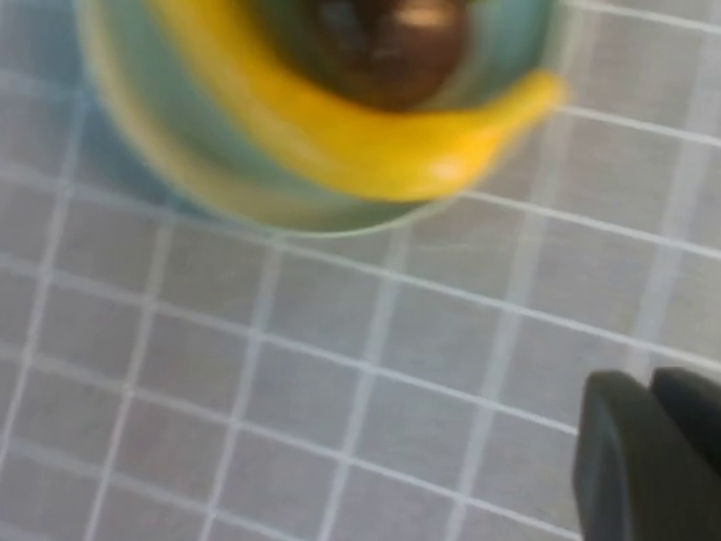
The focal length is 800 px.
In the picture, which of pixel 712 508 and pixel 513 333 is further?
pixel 513 333

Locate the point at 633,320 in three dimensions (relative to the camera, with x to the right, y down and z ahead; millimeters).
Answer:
(98, 18, 298)

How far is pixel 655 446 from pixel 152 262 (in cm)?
25.2

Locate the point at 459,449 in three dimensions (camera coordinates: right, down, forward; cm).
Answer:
(3.7, 6.6, 30.1)

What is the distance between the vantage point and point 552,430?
0.298 metres

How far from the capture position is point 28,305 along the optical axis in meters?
0.323

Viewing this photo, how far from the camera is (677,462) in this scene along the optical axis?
0.090 meters

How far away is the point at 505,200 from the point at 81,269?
0.544ft

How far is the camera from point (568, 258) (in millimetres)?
298

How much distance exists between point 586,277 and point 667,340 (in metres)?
0.037

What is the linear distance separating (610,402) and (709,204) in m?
0.215

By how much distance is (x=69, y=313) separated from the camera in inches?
12.45

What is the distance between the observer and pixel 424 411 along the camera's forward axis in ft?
0.988

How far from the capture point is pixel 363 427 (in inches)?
11.97

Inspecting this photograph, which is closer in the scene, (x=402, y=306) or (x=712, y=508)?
(x=712, y=508)

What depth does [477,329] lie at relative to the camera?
29.8 cm

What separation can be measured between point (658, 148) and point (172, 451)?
0.701 feet

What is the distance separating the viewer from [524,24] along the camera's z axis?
0.923 ft

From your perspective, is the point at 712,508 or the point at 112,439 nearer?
the point at 712,508

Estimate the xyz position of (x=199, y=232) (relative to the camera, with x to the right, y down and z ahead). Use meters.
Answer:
(-0.063, -0.015, 0.315)

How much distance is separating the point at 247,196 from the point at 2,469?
155 millimetres
